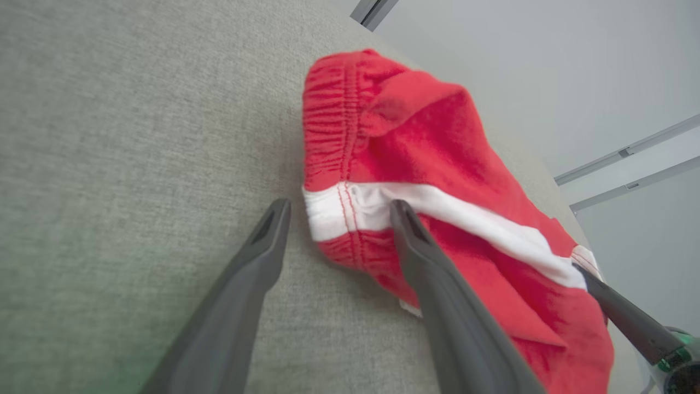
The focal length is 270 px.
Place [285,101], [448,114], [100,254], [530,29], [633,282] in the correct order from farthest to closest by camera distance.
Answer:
[633,282] → [530,29] → [285,101] → [448,114] → [100,254]

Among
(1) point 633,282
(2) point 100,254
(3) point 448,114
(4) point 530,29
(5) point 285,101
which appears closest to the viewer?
(2) point 100,254

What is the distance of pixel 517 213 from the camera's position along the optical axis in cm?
11.7

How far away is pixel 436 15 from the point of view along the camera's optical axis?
563 mm

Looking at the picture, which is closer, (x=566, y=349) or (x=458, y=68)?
(x=566, y=349)

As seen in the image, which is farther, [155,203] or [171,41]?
[171,41]

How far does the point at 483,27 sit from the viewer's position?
58.8cm

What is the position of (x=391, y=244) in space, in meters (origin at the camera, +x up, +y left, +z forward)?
(-0.022, -0.016, 0.103)

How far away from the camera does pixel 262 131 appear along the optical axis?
13.0cm

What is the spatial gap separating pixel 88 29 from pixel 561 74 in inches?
36.84

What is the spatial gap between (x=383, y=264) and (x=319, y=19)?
21.0cm

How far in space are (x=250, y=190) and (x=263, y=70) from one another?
77 mm

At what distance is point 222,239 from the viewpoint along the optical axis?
99 millimetres

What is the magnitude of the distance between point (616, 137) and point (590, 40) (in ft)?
1.720

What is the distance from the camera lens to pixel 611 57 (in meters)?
0.656

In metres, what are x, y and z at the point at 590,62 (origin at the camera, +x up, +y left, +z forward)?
(0.330, -0.632, 0.670)

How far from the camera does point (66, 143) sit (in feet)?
0.271

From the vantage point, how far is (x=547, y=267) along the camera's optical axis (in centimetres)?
11.2

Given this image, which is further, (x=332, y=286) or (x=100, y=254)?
(x=332, y=286)

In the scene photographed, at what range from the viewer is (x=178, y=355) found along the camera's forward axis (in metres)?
0.053

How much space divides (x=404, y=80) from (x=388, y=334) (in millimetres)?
112

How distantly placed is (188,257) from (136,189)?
29 mm

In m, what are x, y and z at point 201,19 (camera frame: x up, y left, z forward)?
(0.091, 0.079, 0.140)
